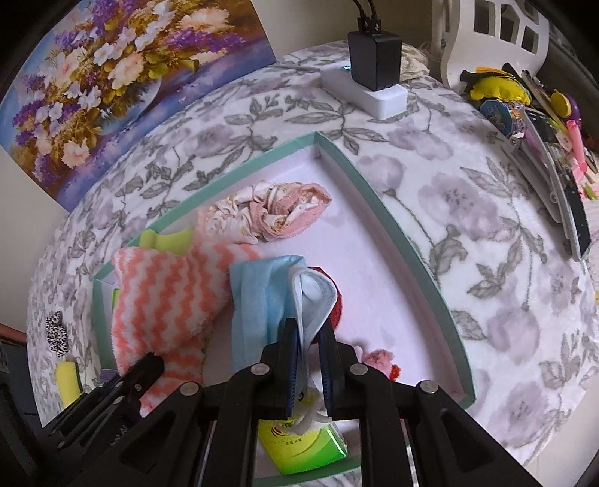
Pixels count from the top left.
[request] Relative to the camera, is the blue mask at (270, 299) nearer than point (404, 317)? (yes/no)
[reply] Yes
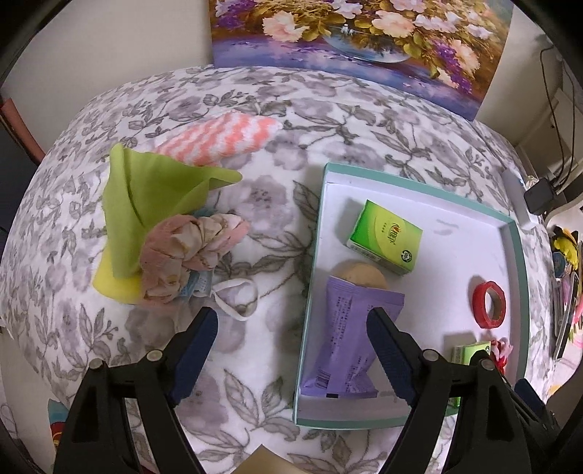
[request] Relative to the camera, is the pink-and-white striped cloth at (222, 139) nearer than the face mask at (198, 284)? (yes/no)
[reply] Yes
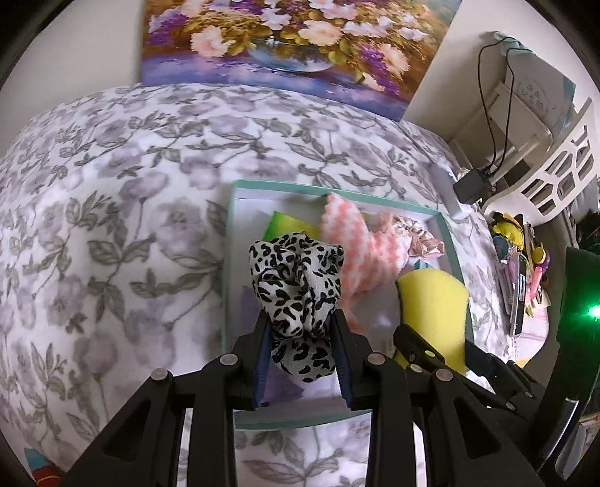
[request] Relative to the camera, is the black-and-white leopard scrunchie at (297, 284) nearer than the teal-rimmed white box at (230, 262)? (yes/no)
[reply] Yes
